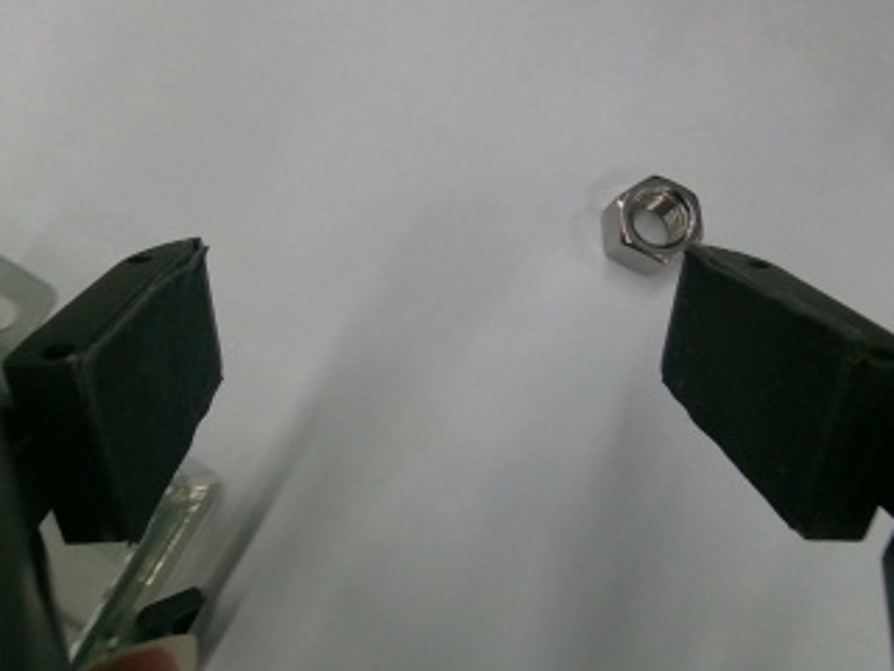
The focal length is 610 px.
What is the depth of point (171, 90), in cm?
16.5
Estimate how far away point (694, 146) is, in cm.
16.3
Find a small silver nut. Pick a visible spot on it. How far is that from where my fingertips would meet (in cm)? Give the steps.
Where the fingertips would meet: at (434, 309), depth: about 10.8 cm
Small silver nut: at (660, 199), depth: about 14.9 cm
Forward = object depth - fingertip depth = 14.9 - 10.8 = 4.1 cm
Right of the fingertips: about 5.8 cm
Down from the fingertips: about -2.9 cm
Total distance = sqrt(forward^2 + right^2 + down^2) = sqrt(4.1^2 + 5.8^2 + (-2.9)^2) = 7.7 cm
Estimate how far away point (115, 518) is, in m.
0.075
